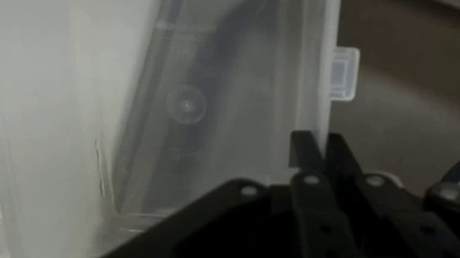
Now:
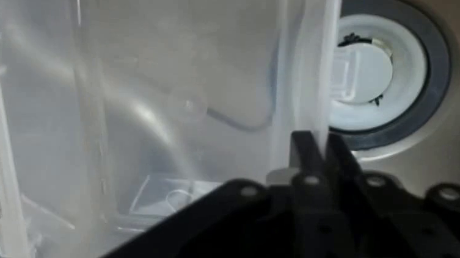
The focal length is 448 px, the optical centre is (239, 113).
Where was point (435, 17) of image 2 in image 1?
out of view
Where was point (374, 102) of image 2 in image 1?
out of view
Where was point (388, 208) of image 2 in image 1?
on the gripper
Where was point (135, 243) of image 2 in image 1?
on the gripper
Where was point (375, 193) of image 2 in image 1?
on the gripper
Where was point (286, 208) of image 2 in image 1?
on the gripper
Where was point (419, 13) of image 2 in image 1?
out of view
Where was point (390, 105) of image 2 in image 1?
out of view
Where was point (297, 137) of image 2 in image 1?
on the gripper
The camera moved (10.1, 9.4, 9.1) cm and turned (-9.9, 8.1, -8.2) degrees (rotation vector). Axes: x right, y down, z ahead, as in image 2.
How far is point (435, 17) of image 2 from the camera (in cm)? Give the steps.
In image 1: out of view, so can't triangulate
Estimated depth ≈ 44.0 cm
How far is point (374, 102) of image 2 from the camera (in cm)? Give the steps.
In image 1: out of view, so can't triangulate
Estimated depth ≈ 51.5 cm
